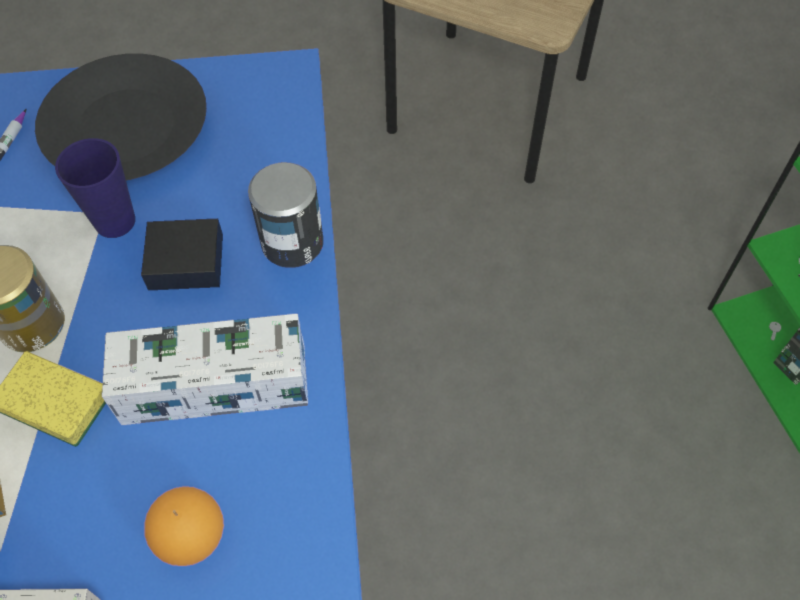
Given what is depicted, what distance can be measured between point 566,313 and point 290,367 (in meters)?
1.263

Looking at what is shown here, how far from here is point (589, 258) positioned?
7.094 feet

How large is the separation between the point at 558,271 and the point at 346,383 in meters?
0.565

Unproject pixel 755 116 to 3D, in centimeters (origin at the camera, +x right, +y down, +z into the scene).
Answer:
(92.3, -47.7, 238.3)

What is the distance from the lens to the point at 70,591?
0.808m

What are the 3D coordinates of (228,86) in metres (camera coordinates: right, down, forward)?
(-0.228, -0.284, 1.219)

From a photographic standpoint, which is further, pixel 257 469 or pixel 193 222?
pixel 193 222

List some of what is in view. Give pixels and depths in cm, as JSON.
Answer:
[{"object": "can", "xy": [286, 214], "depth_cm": 97.9}, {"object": "cup", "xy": [103, 196], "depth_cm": 101.7}]

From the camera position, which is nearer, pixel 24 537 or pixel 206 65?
pixel 24 537

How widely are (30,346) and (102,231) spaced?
0.162 metres

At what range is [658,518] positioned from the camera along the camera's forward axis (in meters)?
1.842

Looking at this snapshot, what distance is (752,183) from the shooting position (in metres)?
2.271

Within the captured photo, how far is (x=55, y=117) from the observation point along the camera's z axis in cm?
117.5

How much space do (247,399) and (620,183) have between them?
1.550 metres

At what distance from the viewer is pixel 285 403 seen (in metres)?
0.970

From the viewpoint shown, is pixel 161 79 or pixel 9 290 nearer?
pixel 9 290

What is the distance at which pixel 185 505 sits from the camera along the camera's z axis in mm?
857

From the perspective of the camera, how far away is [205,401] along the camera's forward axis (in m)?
0.944
